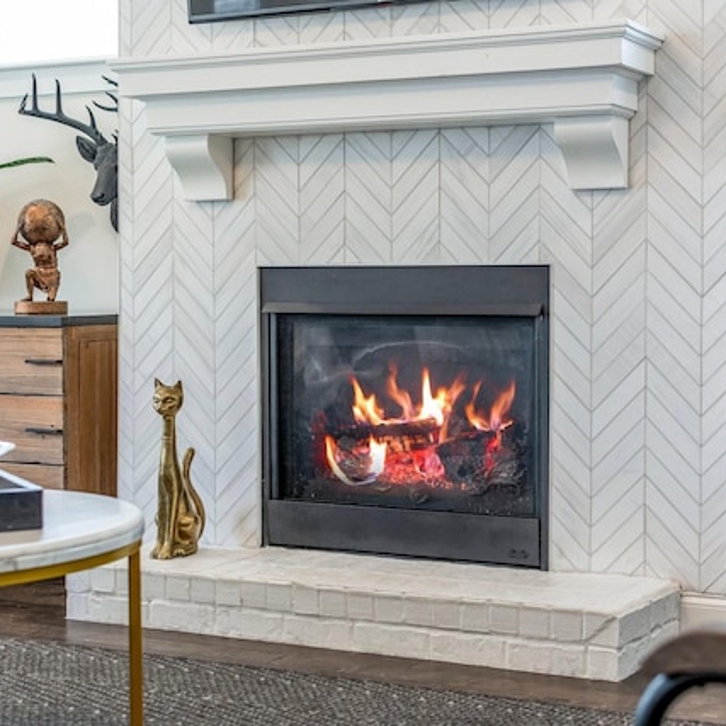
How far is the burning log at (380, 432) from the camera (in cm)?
390.0
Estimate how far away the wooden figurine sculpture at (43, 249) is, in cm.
459.4
